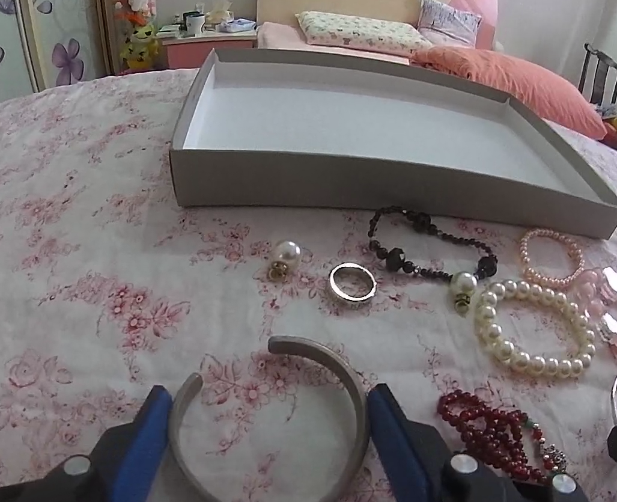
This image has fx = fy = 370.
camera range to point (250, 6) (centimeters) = 174.7
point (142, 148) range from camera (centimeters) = 22.8
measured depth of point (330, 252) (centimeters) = 17.5
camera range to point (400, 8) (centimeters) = 178.9
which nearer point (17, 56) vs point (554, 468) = point (554, 468)
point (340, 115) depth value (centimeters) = 28.6
